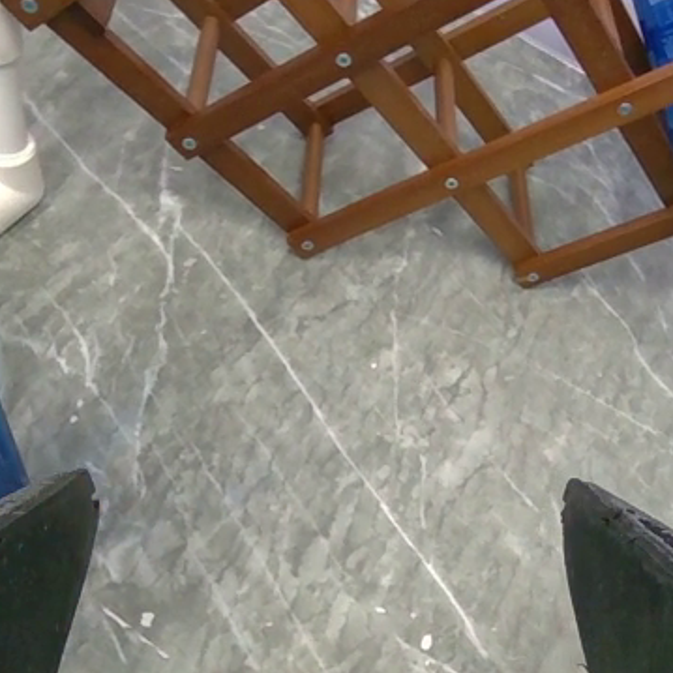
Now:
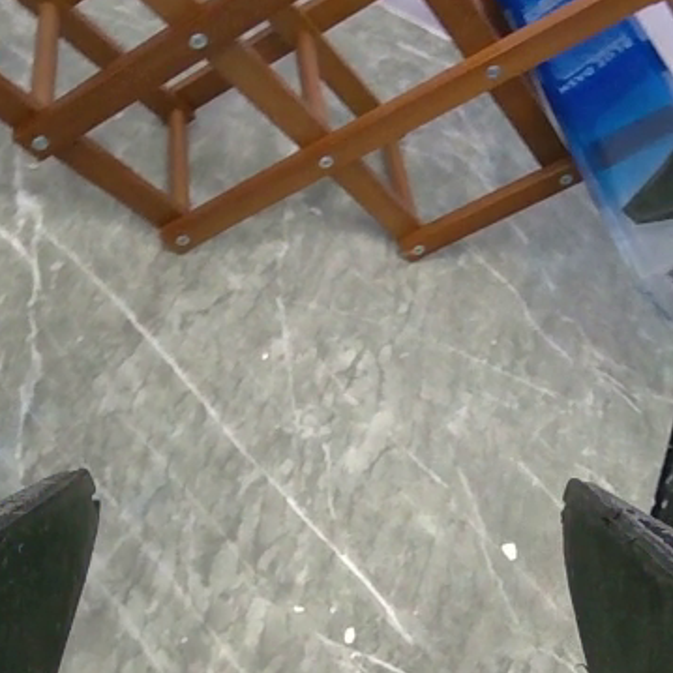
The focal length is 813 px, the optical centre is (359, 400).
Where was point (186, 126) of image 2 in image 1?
[323, 140]
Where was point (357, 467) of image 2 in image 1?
[451, 482]
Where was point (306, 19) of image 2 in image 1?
[448, 47]
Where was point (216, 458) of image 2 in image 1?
[317, 457]
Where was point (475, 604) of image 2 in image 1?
[553, 629]
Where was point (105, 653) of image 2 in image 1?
[196, 625]
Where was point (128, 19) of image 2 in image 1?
[279, 38]
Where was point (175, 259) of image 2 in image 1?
[298, 265]
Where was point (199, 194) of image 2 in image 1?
[327, 205]
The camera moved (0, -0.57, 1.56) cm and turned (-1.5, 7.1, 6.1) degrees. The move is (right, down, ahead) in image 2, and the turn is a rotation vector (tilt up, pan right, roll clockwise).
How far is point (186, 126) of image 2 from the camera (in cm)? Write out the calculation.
Same point in image 1: (323, 140)
Lens distortion: small
Corrected for the turn = (323, 140) rotated by (1.5, -7.1, -6.1) degrees = (191, 123)
Shift in x = 191 − 186 = 5 px, too small to triangulate
Depth ≈ 54.9 cm
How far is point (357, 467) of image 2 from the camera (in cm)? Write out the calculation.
Same point in image 1: (451, 482)
Lens distortion: small
Corrected for the turn = (451, 482) rotated by (1.5, -7.1, -6.1) degrees = (357, 455)
Shift in y = 455 − 467 = -12 px
Pixels from centre = 455 − 400 = 55 px
Depth = (focal length × move down − pixels from centre × move ahead) ÷ shift = (813 × (-0.57) − 55 × 1.56) ÷ (-12) = (-463.41 − 85.8) ÷ (-12) = -549.21 ÷ (-12) = 45.8 cm
